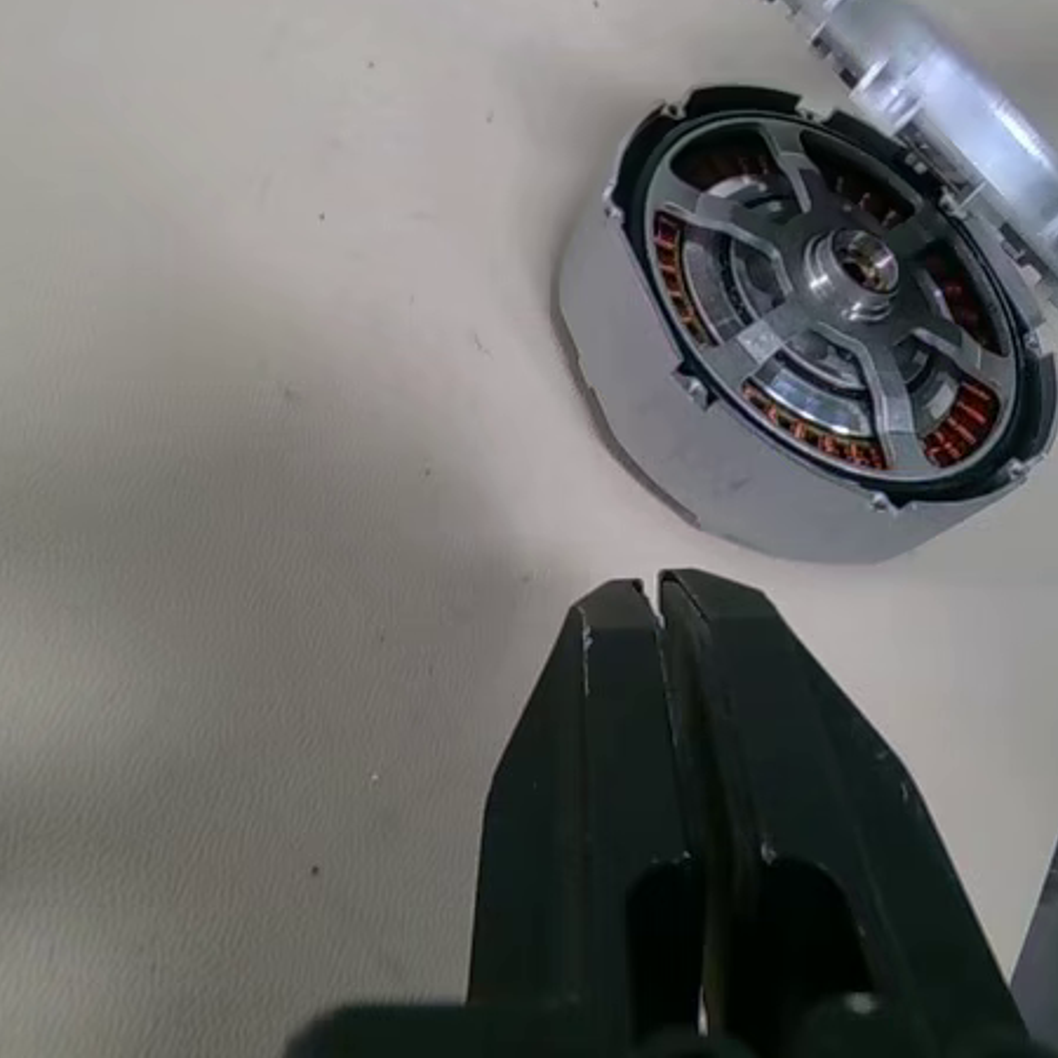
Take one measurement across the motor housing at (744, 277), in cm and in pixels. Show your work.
Real span ≈ 8.3 cm
Edges: (624, 144), (962, 520)
Apparent span = sqrt((962 - 624)^2 + (520 - 144)^2) = 506 px
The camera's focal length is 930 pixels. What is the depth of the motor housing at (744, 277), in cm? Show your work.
Depth = focal length * real span / apparent span = 930 * 8.3 / 506 = 15.3 cm
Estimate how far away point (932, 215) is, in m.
0.172
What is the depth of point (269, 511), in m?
0.122
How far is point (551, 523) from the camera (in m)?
0.140
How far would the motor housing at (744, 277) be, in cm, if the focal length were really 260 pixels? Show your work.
Depth = focal length * real span / apparent span = 260 * 8.3 / 506 = 4.3 cm
